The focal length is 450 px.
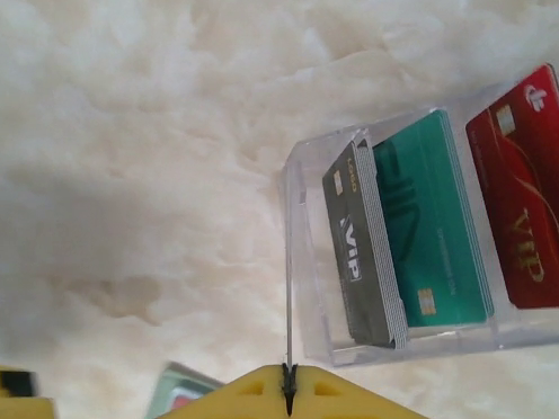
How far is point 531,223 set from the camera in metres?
0.172

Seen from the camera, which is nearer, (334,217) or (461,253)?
(461,253)

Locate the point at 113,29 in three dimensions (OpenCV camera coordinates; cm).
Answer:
(-11.0, -11.9, 29.9)

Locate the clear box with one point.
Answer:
[311, 174]

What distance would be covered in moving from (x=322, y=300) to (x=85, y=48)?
22.8 centimetres

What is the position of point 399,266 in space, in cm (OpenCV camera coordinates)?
(5.5, 2.6, 20.1)

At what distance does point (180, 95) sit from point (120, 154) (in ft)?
0.175

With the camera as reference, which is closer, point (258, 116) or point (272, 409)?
point (272, 409)

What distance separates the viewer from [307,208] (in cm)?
24.8

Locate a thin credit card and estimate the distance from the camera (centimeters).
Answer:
[289,275], 24.1 centimeters

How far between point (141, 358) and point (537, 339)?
0.690ft

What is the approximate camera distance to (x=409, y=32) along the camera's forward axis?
0.835 ft

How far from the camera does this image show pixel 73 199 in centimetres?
28.1

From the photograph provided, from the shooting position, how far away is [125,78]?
0.950 feet

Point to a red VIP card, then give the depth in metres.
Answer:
[542,189], 0.164 metres

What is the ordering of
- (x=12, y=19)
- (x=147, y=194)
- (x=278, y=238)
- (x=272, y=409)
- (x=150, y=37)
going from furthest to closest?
1. (x=12, y=19)
2. (x=150, y=37)
3. (x=147, y=194)
4. (x=278, y=238)
5. (x=272, y=409)

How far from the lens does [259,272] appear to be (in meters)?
0.247

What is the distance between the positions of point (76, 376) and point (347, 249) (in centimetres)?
17.8

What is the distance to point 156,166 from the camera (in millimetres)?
273

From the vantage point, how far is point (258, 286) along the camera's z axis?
0.806 ft
